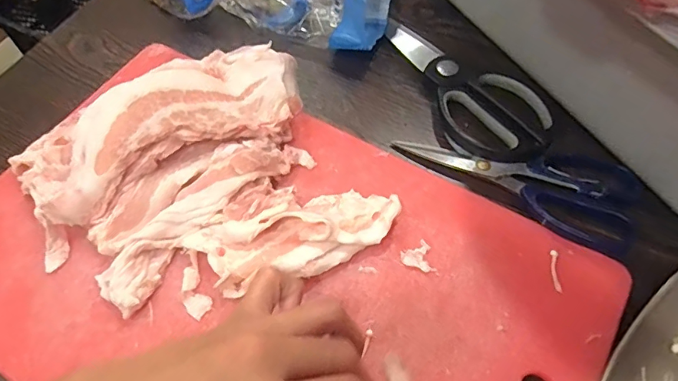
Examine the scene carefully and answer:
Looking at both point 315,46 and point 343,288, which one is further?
point 315,46

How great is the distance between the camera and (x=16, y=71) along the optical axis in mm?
406

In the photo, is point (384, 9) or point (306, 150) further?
point (384, 9)

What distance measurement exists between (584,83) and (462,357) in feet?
0.719

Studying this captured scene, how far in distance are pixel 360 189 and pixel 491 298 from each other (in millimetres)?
118

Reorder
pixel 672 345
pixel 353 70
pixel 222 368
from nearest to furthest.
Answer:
pixel 222 368 → pixel 672 345 → pixel 353 70

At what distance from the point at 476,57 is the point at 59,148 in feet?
1.140

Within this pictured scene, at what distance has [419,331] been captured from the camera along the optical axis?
304mm

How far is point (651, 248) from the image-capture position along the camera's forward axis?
0.336 meters

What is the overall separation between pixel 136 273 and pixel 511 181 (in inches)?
10.82

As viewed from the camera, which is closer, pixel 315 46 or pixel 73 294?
pixel 73 294

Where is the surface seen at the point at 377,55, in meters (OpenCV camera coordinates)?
(0.035, -0.124, 0.437)

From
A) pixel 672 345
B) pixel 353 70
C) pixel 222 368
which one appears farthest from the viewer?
pixel 353 70

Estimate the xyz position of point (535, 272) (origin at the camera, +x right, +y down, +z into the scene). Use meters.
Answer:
(0.132, 0.055, 0.322)

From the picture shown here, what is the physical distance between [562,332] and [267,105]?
25.3 cm

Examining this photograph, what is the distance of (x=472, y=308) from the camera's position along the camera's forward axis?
0.311m

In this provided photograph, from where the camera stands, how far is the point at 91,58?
0.446 m

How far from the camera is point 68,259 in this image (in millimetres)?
319

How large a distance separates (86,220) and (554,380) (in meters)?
0.322

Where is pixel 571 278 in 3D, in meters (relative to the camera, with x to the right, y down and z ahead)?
(0.153, 0.059, 0.320)

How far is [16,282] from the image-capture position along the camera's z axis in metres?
0.308

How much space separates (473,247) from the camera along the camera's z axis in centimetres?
33.2

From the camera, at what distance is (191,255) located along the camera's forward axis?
32.5cm
